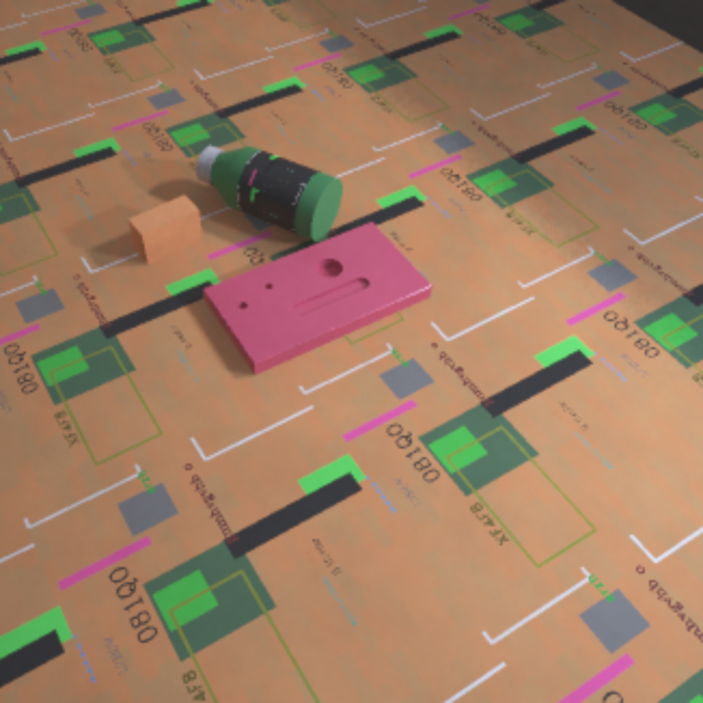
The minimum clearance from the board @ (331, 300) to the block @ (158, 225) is 0.059 m.
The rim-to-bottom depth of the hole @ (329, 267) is 0.009 m.
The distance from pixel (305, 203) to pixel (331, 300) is 0.080 m.
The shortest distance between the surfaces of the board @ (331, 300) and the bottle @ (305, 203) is 0.006 m.
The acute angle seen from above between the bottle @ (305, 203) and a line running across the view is 28 degrees.
